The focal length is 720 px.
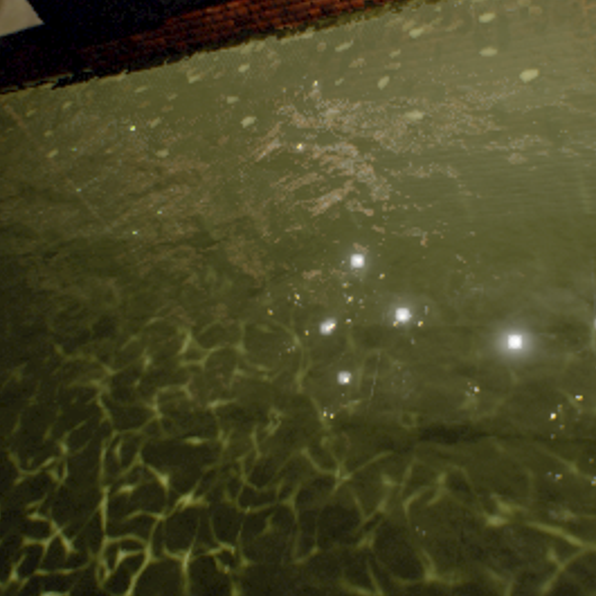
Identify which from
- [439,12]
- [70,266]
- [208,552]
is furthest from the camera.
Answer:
[70,266]

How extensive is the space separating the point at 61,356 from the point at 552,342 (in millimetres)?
7630

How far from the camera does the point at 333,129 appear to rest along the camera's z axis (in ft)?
27.0

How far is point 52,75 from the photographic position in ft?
30.4

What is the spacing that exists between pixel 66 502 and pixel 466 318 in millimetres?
5998

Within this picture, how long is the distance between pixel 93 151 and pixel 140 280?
220cm

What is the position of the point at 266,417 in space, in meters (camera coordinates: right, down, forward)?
(-0.38, 1.48, 9.31)

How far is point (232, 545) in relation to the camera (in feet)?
27.7

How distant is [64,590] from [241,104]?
6.35 m

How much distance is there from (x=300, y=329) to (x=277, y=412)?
115 centimetres

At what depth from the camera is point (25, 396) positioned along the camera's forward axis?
11629mm

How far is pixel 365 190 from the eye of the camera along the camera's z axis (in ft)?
29.1

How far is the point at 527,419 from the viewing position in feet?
25.4

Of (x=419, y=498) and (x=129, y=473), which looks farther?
(x=129, y=473)

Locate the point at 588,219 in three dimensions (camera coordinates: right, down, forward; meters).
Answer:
(3.29, -0.91, 7.99)

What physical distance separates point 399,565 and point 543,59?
5299mm

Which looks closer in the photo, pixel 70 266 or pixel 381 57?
pixel 381 57

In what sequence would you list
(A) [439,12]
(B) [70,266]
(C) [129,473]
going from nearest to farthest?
(A) [439,12] < (C) [129,473] < (B) [70,266]

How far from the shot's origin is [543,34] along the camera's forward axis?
255 inches

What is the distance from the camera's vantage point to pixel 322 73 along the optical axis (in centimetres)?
763

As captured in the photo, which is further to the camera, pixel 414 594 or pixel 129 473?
pixel 129 473

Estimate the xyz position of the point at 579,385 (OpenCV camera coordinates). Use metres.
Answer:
(3.01, 0.91, 7.67)

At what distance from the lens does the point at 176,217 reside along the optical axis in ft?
35.8
